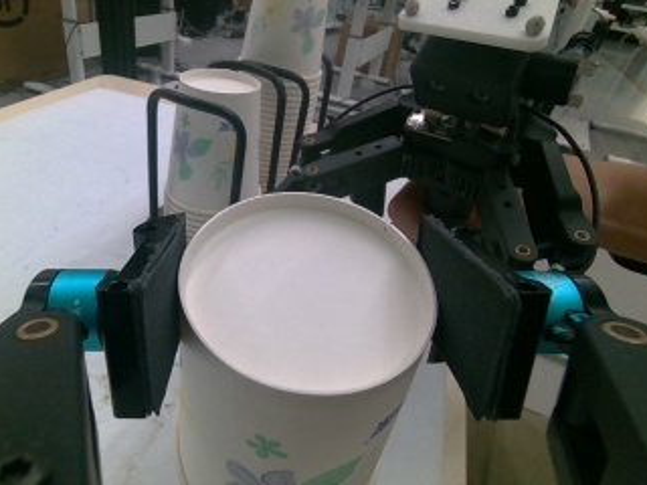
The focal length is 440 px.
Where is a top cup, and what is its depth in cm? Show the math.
Location: (286, 35)
Edges: (247, 31), (322, 39)
Size in the image = √((322 - 247)² + (39 - 31)²) = 75 px
Physical size ≈ 5.8 cm
Depth = focal length · physical size / size in the image = 440 · 5.8 / 75 = 34.0 cm
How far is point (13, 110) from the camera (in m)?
0.53
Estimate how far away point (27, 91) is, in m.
2.26
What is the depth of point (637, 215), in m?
0.24
